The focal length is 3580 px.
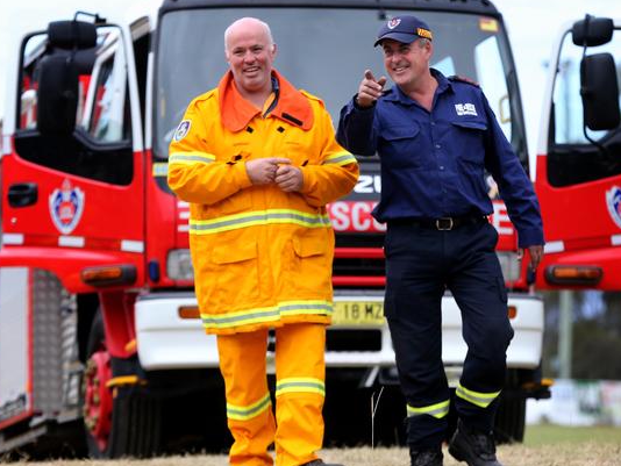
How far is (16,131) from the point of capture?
69.4 ft

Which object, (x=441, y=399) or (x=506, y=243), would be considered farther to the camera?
(x=506, y=243)

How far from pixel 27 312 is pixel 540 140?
445 cm

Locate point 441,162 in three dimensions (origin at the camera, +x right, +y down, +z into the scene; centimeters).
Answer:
(53, -29, 1458)

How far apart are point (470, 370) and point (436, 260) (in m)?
0.50

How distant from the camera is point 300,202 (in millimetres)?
14546

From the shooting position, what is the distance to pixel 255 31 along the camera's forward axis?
14.5 m

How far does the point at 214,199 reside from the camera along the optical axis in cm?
1430

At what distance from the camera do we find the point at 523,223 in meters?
14.8

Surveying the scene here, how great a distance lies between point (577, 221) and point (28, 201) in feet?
10.7

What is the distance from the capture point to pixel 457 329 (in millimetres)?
20572

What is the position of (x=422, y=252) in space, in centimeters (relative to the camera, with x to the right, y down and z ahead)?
(46, 8, 1457)

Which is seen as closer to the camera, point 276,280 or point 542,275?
point 276,280

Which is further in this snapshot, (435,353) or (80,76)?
(80,76)

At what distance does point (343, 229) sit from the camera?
20.3m

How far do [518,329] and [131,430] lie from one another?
2381mm

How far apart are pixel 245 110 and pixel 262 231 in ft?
1.83

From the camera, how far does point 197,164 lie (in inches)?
565

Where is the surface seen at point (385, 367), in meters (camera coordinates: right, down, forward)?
(0.43, 0.78, 20.65)

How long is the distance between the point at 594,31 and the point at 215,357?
110 inches

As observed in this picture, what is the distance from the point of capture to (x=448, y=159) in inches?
575
